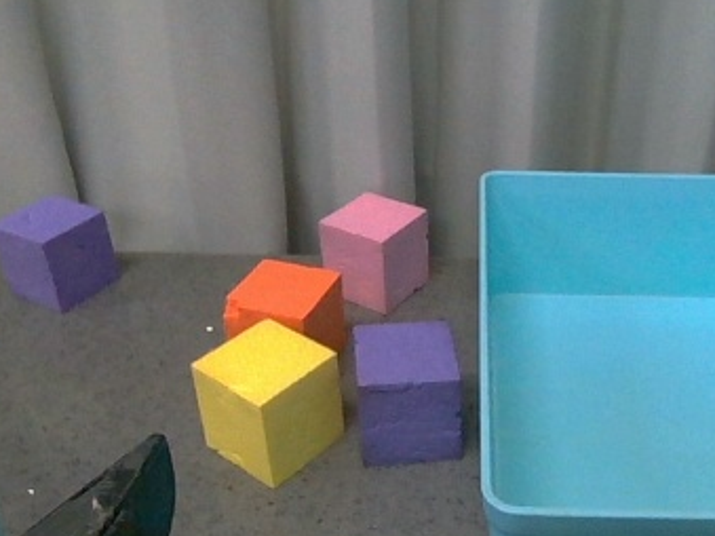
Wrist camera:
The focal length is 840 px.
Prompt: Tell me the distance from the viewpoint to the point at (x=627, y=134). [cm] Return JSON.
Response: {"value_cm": 68.7}

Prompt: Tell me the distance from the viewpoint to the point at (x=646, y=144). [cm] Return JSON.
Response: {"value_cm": 67.8}

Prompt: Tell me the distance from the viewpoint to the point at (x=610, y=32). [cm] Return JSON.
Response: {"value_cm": 65.2}

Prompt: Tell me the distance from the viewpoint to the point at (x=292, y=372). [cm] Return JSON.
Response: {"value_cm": 46.9}

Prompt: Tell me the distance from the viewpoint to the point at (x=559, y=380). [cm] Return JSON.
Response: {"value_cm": 54.6}

